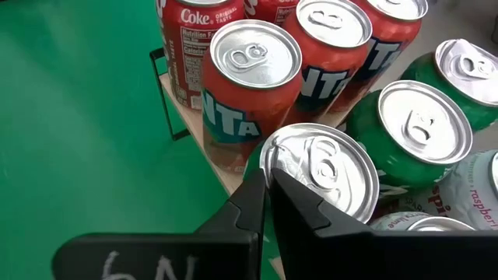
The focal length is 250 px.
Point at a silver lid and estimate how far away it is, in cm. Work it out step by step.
Location: (308, 148)
Edge pixels: (265, 142), (378, 187)
Size in pixels = √((378 − 265)² + (187 − 142)²) = 122 px
Actual size ≈ 5.3 cm
Distance from the camera = focal length × actual size / size in pixels = 250 × 5.3 / 122 = 10.9 cm
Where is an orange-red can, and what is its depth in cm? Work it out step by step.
Location: (251, 64)
Edge pixels: (201, 93), (295, 98)
Size in pixels = √((295 − 201)² + (98 − 93)²) = 94 px
Actual size ≈ 5.6 cm
Distance from the camera = focal length × actual size / size in pixels = 250 × 5.6 / 94 = 14.9 cm
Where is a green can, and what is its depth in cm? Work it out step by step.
Location: (408, 125)
Edge pixels: (387, 87), (435, 181)
Size in pixels = √((435 − 387)² + (181 − 87)²) = 106 px
Actual size ≈ 5.8 cm
Distance from the camera = focal length × actual size / size in pixels = 250 × 5.8 / 106 = 13.7 cm
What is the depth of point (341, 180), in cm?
10.7
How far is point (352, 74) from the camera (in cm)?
17.9
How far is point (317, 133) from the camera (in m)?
0.116
